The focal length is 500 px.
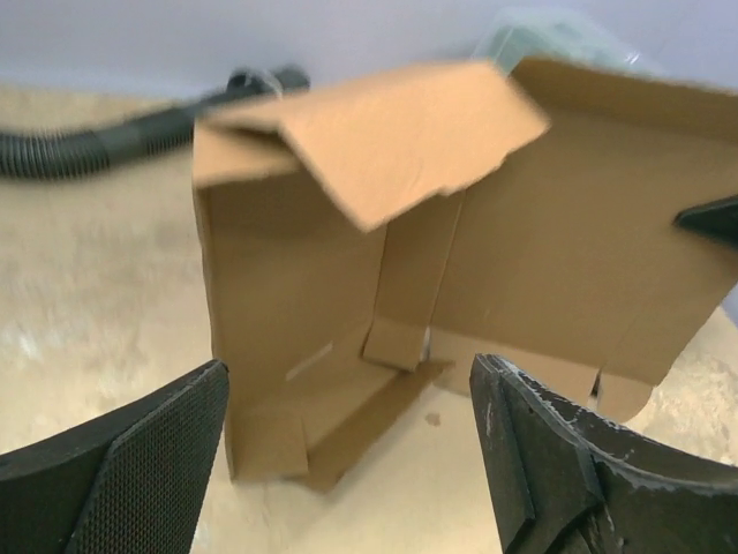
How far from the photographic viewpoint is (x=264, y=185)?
29.3cm

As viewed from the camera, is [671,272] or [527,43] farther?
[527,43]

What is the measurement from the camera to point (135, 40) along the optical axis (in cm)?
60.8

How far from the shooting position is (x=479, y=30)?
736 millimetres

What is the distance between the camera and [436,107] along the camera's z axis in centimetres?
26.4

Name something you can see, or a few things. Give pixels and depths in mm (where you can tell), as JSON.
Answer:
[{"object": "clear bin", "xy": [556, 29]}, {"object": "paper box", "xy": [464, 242], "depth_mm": 445}]

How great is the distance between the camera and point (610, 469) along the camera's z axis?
0.238ft

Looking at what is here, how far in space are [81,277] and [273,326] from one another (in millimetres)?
206

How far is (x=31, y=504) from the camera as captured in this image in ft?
0.221

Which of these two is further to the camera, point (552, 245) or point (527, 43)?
point (527, 43)

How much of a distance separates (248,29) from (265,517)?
1.869 feet

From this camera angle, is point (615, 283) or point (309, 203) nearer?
point (309, 203)

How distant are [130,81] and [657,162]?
24.07 inches

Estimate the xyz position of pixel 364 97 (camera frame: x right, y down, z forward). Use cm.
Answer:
(-0.2, -8.7, 24.2)

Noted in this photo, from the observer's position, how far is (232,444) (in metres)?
0.382

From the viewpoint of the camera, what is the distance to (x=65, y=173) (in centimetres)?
49.9

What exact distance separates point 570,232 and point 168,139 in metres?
0.436

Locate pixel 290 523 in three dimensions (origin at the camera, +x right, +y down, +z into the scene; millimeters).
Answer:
(-61, 190, 381)
